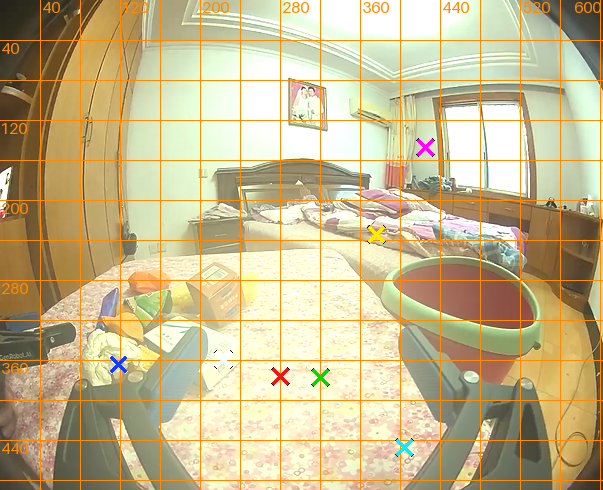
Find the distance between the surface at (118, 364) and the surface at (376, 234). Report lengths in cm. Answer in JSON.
{"answer_cm": 110.5}

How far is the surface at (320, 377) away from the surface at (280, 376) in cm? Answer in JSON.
{"answer_cm": 3.1}

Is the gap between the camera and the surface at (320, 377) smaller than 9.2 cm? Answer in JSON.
{"answer": false}

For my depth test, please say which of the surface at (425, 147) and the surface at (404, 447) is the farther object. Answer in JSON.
{"answer": "surface at (425, 147)"}

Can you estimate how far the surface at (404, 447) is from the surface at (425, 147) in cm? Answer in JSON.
{"answer_cm": 400.0}

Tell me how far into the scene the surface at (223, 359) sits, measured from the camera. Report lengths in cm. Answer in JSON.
{"answer_cm": 16.0}

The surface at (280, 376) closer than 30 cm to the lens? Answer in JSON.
{"answer": true}

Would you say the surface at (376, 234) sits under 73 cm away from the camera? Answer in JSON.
{"answer": false}

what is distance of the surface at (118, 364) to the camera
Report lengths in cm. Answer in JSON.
{"answer_cm": 12.5}

